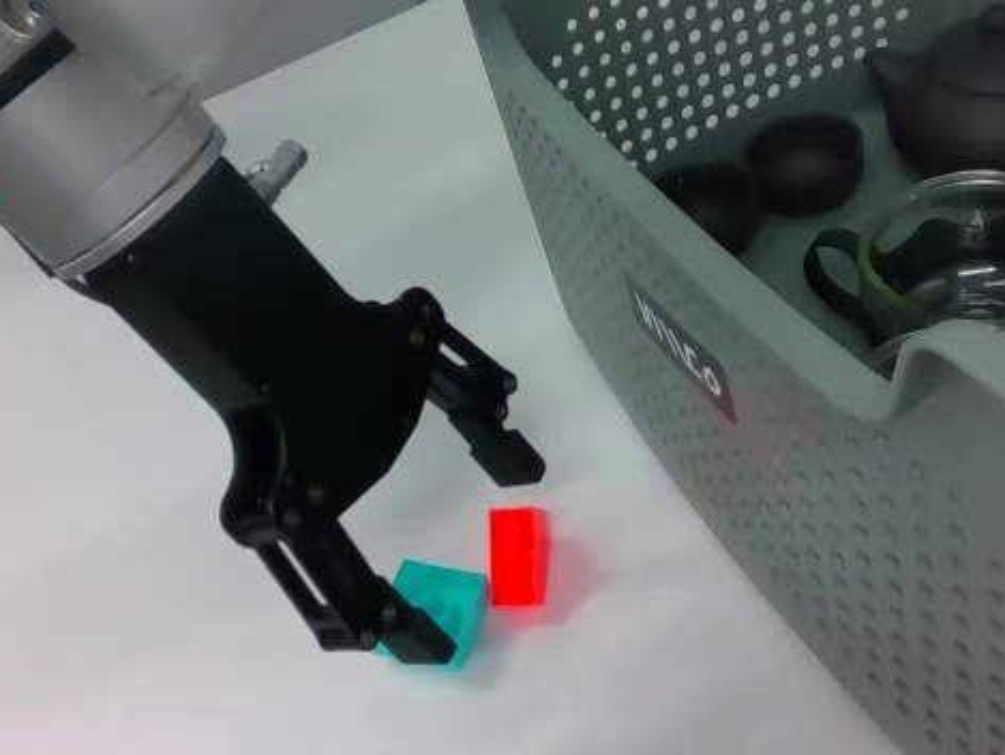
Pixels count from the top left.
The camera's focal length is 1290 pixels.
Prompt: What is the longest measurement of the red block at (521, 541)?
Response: Tip to tip, the red block at (521, 541) measures about 3.0 cm.

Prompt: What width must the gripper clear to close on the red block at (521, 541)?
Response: Width-wise, the red block at (521, 541) comes in at 1.8 cm.

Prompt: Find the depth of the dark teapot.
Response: From the viewpoint of this photo, the dark teapot is 48.7 cm away.

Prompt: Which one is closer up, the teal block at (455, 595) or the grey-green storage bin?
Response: Comparing the teal block at (455, 595) and the grey-green storage bin, the smaller distance from the camera belongs to the grey-green storage bin.

